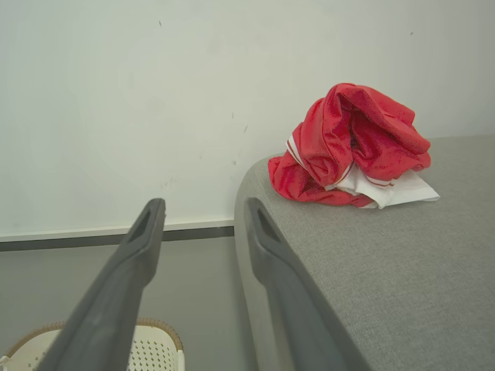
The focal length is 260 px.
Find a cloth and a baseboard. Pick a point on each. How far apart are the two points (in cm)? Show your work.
Cloth: pixel (349, 163), depth ≈ 29.3 cm
Baseboard: pixel (105, 231), depth ≈ 80.2 cm
Gap in the image plane ≈ 50.9 cm
Depth gap = 80.2 − 29.3 = 50.9 cm
Total distance = √(gap in the image plane² + depth gap²) = √(50.9² + 50.9²) = 72.0 cm
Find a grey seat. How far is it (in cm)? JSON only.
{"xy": [433, 271], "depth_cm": 24.1}
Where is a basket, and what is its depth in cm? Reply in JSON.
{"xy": [157, 355], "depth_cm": 47.5}
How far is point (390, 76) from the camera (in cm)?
59.8
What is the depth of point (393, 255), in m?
0.266
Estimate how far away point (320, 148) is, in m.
0.289
